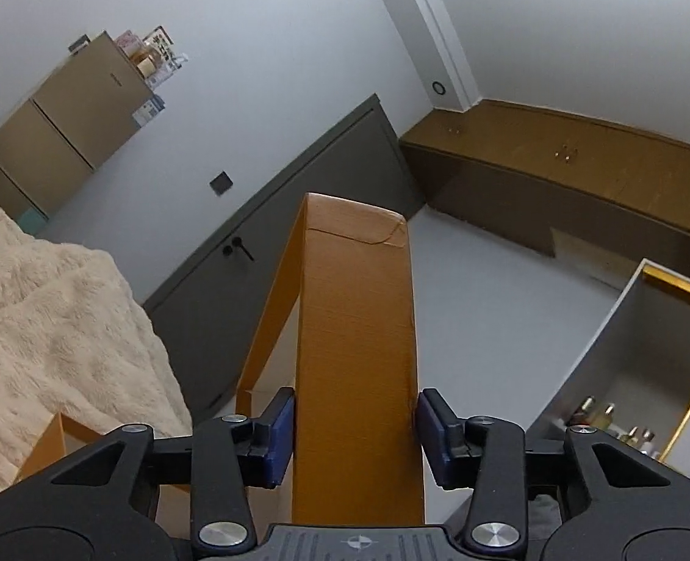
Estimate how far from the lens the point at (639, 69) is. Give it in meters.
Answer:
1.507
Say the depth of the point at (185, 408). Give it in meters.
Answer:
0.952
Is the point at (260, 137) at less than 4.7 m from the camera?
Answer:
Yes
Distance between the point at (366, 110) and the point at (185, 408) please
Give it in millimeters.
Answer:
1915
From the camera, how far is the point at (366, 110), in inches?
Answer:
93.1
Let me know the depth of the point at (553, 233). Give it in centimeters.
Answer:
201.3
